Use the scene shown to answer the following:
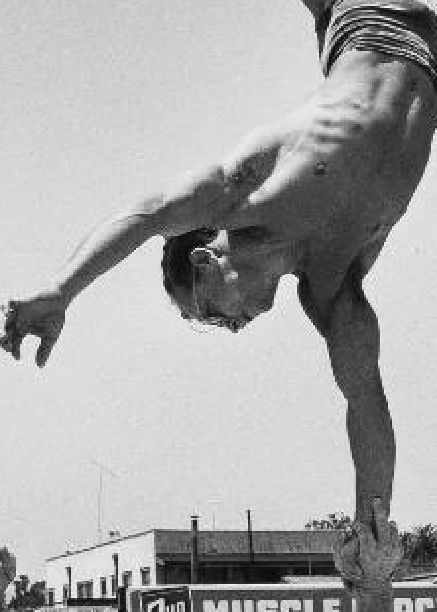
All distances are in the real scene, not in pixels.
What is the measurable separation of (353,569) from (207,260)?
4.45ft

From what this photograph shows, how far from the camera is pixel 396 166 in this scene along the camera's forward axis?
18.5ft

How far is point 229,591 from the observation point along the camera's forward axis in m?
33.3

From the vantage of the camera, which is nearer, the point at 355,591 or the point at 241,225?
the point at 355,591

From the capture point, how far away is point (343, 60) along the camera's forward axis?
18.7 ft

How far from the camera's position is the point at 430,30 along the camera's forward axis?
5.75 m

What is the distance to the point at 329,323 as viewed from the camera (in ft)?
20.2

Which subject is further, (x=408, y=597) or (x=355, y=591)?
(x=408, y=597)

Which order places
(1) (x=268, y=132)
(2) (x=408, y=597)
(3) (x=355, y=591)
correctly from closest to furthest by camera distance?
(3) (x=355, y=591)
(1) (x=268, y=132)
(2) (x=408, y=597)

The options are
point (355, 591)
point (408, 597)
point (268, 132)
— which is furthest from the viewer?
point (408, 597)

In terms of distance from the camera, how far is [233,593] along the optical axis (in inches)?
1315

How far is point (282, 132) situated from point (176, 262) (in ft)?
1.93

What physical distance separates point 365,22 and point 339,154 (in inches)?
21.8

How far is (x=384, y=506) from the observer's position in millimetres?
5156

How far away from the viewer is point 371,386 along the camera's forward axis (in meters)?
6.01

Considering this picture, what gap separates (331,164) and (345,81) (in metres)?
0.33

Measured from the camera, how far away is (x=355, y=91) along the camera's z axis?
558cm

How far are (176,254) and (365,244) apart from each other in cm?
71

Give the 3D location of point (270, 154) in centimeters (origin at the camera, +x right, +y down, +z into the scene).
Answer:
(17, -49, 549)

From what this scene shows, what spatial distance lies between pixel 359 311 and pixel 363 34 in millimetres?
1037

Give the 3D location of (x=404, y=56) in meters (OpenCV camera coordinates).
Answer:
(0.62, -0.84, 5.66)

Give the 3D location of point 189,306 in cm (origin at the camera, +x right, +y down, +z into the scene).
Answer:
(-10, 0, 573)

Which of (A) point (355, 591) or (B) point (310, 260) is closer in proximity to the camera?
(A) point (355, 591)
